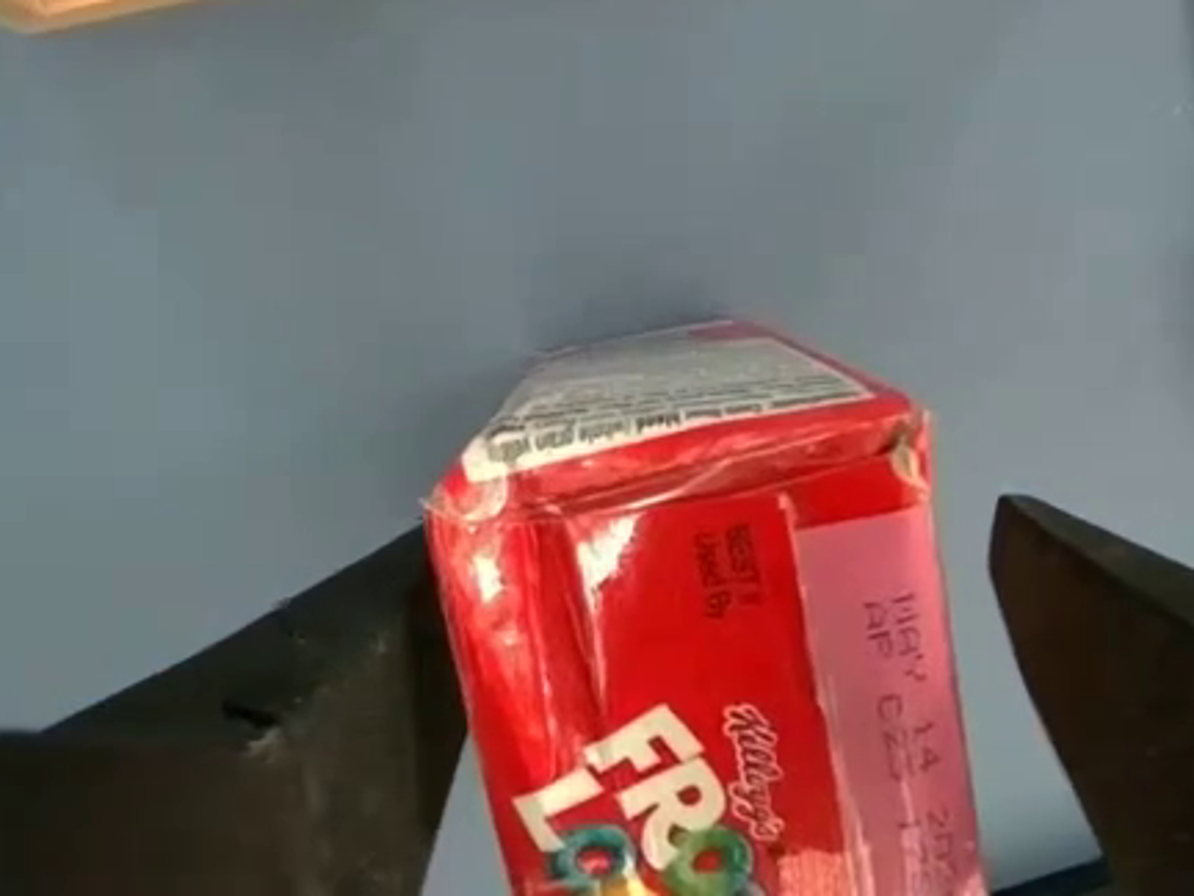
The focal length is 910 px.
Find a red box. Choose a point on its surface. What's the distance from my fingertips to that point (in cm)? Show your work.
Where the fingertips would meet: pixel (764, 553), depth ≈ 10.9 cm
Red box: pixel (678, 512), depth ≈ 7.5 cm
Forward = object depth - fingertip depth = 7.5 - 10.9 = -3.4 cm
Right of the fingertips ≈ -1.0 cm
Down from the fingertips ≈ -0.9 cm
Straight-line distance = sqrt(forward^2 + right^2 + down^2) = sqrt((-3.4)^2 + (-1.0)^2 + (-0.9)^2) = 3.7 cm
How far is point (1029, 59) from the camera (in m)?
0.194
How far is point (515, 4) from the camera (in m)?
0.181
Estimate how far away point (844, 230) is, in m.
0.195
